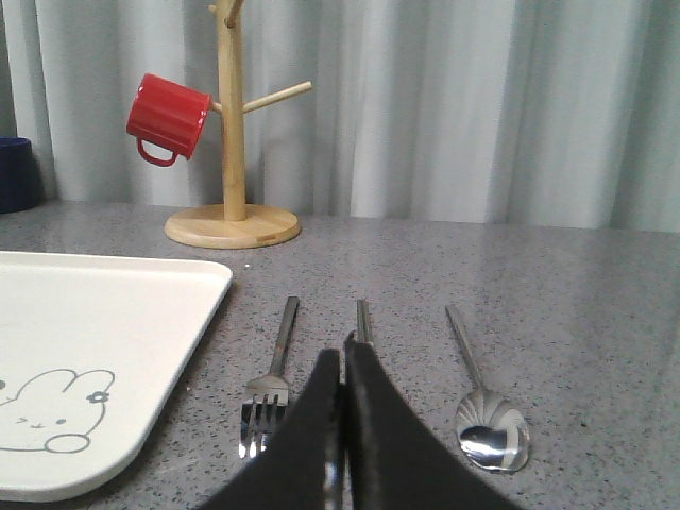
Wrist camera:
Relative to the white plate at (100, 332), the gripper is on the right.
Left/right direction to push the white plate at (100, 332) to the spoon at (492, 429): right.
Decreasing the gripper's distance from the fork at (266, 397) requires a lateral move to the left.
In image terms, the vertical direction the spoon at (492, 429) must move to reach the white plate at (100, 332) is up.
